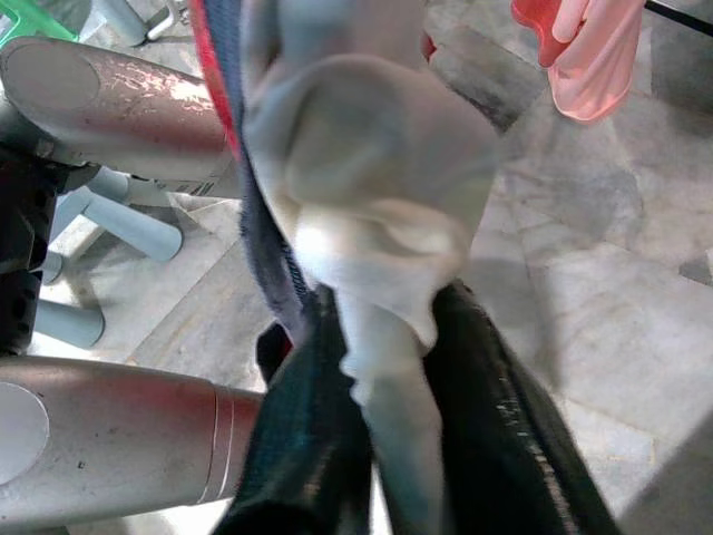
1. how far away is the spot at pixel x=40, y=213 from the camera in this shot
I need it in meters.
0.294 meters
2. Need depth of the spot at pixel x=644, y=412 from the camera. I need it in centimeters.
67.4 centimeters
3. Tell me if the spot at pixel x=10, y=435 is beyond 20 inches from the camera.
no
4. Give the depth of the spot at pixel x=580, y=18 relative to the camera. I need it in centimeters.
51.3 centimeters
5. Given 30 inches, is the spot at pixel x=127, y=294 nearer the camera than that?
no
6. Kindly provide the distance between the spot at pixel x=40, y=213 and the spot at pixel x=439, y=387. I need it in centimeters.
32.4 centimeters
